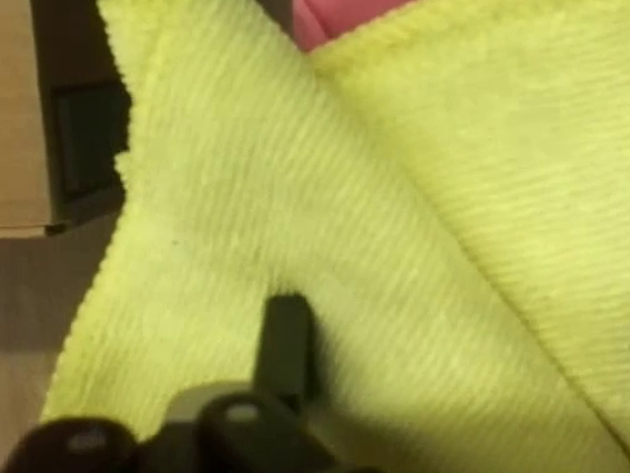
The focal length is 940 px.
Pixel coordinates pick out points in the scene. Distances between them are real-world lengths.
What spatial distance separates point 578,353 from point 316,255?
4.6cm

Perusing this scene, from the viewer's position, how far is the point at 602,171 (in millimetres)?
149

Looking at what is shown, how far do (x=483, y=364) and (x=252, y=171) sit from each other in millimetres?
46

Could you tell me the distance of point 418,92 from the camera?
15.5 cm

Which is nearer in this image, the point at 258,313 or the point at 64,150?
the point at 258,313

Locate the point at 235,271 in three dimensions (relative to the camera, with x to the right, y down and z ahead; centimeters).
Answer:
(-1.2, 0.5, 14.6)

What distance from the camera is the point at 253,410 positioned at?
0.393 feet

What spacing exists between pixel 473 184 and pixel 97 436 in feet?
0.239

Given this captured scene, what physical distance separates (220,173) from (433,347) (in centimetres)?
4.2

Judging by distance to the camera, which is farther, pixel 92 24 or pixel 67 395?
pixel 92 24

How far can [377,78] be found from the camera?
0.512 feet

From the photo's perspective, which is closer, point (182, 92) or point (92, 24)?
point (182, 92)

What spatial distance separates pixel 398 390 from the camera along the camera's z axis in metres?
0.146

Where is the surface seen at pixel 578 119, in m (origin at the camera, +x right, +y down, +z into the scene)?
(0.043, -0.019, 0.151)

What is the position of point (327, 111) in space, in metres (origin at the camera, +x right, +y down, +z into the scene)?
(0.002, -0.019, 0.144)

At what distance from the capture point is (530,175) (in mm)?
151

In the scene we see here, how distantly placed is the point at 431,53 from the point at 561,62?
21 millimetres

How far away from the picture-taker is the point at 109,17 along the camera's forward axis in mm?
152

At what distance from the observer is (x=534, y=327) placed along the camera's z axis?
15.1cm

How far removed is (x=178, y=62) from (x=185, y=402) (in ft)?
0.165

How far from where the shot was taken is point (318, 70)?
158 millimetres
